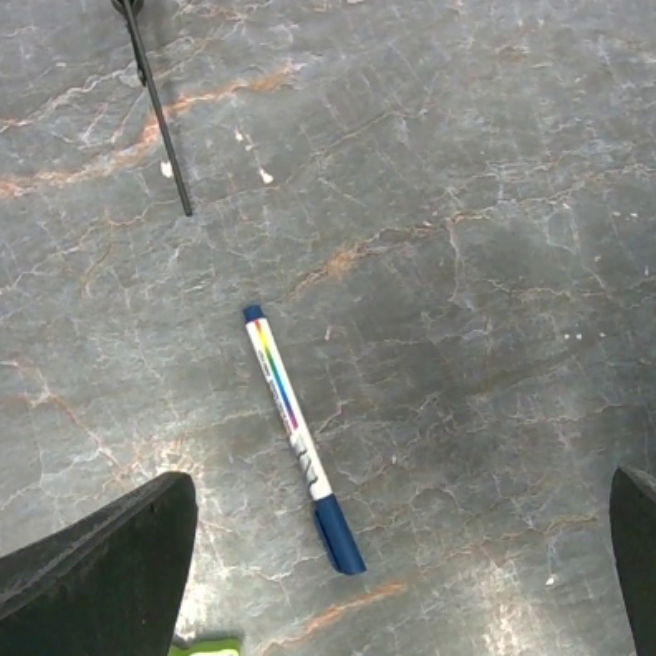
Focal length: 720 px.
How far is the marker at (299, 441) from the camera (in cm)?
35.4
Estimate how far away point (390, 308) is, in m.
0.371
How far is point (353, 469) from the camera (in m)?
0.364
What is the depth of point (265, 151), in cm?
36.3
